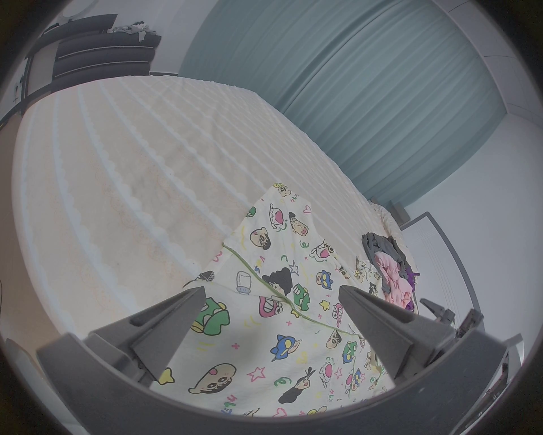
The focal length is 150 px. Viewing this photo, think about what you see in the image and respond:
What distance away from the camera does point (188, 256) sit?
0.163 m

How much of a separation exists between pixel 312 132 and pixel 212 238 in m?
1.507

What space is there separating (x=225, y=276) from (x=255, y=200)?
16.2 centimetres

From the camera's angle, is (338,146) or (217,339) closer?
(217,339)

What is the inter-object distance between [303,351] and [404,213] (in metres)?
1.854

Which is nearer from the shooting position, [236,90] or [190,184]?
[190,184]

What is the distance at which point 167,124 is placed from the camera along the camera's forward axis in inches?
9.94

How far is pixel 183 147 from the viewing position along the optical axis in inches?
9.89

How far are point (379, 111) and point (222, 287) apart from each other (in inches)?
67.07

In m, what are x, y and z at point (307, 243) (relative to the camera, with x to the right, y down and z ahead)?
(0.079, 0.056, 0.310)

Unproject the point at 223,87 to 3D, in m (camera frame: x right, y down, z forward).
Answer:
(-0.278, -0.767, 0.667)

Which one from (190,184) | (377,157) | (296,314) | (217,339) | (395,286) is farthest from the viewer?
(377,157)

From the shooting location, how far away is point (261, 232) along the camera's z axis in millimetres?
248

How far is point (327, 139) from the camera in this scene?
130.7 cm

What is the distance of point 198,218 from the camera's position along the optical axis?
0.198 m

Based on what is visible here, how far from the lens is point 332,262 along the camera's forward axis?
324 millimetres

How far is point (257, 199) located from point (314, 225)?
174 mm

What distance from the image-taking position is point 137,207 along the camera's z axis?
14.9 cm

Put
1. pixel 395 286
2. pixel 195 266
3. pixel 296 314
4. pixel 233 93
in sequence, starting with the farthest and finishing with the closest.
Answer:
1. pixel 233 93
2. pixel 395 286
3. pixel 296 314
4. pixel 195 266

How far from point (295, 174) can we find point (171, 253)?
17.06 inches

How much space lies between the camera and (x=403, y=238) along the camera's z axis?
1.090 metres

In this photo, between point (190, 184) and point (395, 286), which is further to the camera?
point (395, 286)

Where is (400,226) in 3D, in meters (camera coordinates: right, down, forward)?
(1.381, 0.091, 1.239)
